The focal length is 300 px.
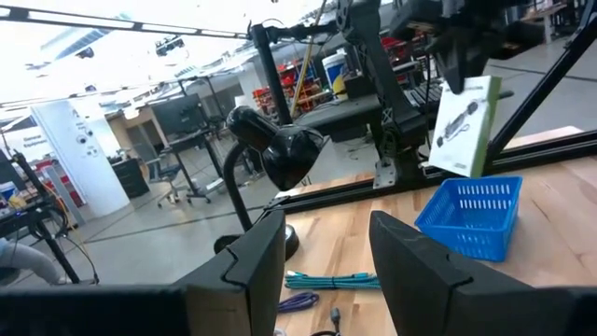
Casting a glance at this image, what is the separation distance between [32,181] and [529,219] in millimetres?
3313

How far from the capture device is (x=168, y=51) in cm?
481.7

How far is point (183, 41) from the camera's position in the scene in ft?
15.749

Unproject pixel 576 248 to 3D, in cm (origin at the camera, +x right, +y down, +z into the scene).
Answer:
(32.6, 9.2, 35.5)

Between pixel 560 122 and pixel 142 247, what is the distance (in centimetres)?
423.1

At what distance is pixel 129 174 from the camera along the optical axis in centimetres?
531.0

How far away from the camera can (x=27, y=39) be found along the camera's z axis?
3.884 meters

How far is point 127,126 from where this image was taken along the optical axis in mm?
5060

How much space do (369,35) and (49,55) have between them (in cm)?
526.7

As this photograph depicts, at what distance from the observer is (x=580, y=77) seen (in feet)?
10.472

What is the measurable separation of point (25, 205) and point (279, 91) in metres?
2.632

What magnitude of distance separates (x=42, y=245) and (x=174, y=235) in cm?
123.0

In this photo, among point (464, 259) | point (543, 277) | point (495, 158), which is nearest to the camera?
point (464, 259)

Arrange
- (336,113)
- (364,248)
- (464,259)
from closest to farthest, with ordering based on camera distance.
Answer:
(464,259)
(364,248)
(336,113)

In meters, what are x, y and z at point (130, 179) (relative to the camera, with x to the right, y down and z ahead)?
(-3.037, 0.156, 5.339)

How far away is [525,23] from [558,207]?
0.854 feet

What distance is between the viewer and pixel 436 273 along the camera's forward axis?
63 mm

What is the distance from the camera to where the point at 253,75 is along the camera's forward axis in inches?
195.93

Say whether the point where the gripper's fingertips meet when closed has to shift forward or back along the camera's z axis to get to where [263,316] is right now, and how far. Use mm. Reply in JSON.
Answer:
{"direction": "back", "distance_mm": 38}

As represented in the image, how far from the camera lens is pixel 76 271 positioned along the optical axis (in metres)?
3.237

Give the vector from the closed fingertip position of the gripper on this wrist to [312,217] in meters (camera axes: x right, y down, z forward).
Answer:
(0.017, 0.087, 0.574)

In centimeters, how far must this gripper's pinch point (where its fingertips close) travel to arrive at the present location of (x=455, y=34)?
35.0

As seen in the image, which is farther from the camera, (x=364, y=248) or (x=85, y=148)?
(x=85, y=148)

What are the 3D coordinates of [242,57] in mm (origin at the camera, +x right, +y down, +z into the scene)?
(-979, -1880, 5000)

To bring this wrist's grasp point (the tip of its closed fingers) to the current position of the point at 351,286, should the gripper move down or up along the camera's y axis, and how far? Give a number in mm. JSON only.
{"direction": "down", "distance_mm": 141}

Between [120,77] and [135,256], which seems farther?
[120,77]

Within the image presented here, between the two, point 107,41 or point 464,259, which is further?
point 107,41
